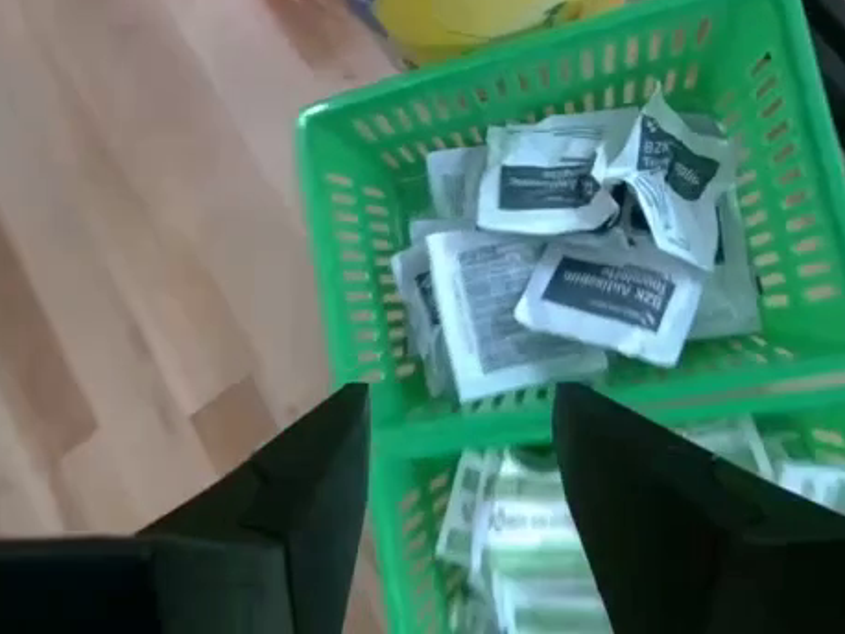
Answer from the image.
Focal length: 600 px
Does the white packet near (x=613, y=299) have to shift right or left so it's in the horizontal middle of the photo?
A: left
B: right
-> A
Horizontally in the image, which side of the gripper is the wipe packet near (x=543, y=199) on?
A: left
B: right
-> B
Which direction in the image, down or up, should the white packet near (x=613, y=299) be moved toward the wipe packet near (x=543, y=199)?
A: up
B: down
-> A
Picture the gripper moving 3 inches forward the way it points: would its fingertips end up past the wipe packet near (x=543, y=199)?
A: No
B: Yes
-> A
